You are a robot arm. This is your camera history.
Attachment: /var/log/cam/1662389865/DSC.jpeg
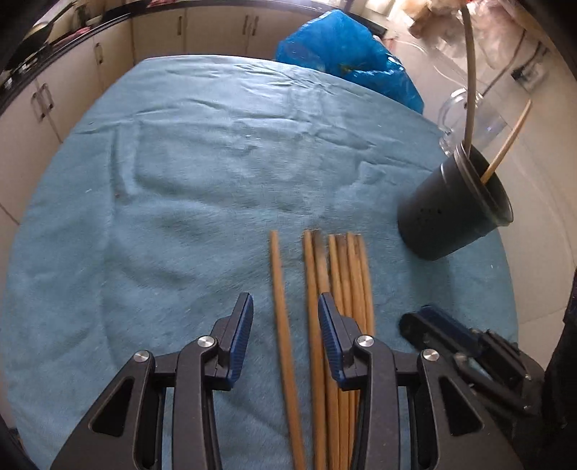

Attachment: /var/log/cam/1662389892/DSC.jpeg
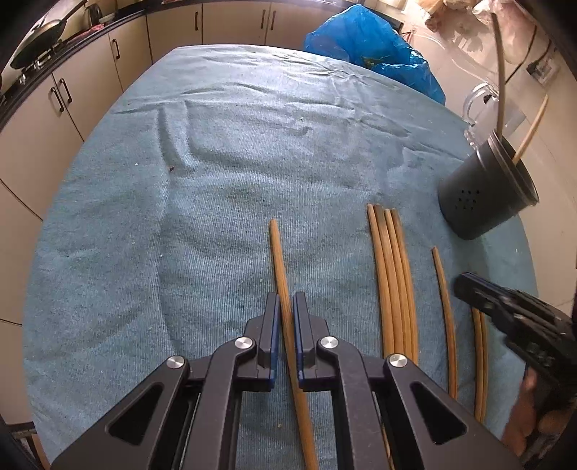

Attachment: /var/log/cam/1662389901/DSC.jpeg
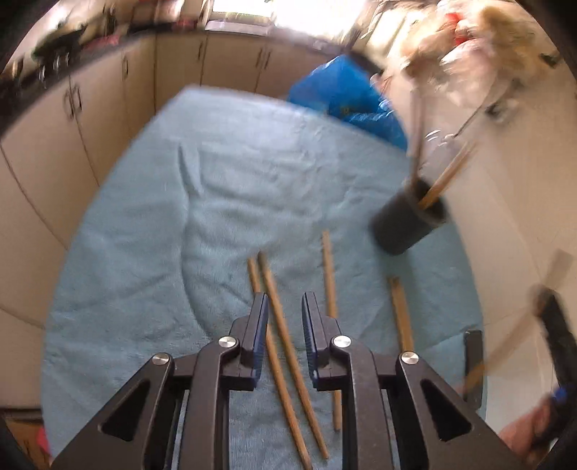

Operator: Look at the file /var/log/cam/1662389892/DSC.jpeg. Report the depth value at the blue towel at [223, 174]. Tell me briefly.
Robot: Close to 15.7 cm.
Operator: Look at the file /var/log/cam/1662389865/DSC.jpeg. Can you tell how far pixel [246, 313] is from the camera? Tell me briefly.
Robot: Roughly 10.5 cm.
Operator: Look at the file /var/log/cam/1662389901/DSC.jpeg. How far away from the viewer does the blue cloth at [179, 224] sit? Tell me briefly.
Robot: The depth is 23.0 cm.
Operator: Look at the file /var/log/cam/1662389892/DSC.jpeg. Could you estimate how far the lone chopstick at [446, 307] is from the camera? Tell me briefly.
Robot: About 14.6 cm from the camera.
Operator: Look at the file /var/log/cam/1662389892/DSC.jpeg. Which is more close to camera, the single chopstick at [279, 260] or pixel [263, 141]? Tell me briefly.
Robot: That would be the single chopstick at [279, 260].
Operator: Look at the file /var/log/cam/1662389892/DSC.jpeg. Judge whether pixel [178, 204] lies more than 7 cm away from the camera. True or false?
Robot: True
